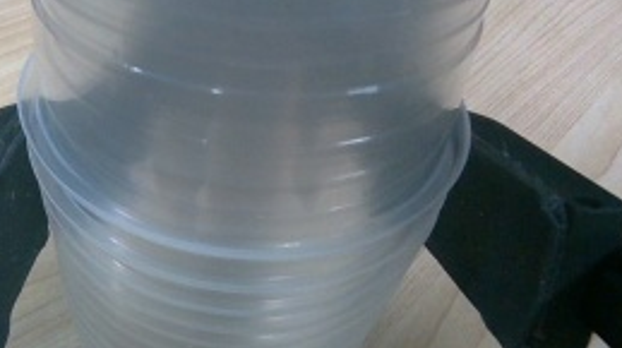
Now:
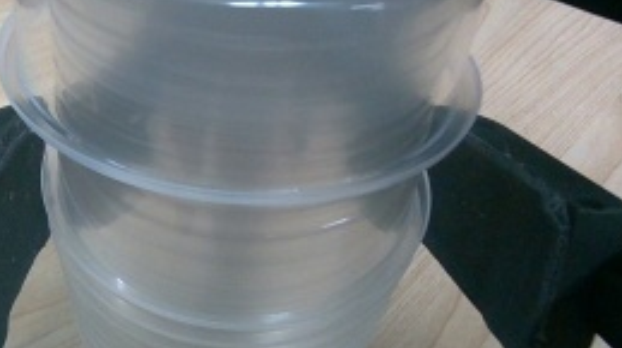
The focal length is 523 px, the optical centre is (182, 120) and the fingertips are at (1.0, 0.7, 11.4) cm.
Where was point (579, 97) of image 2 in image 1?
[591, 64]
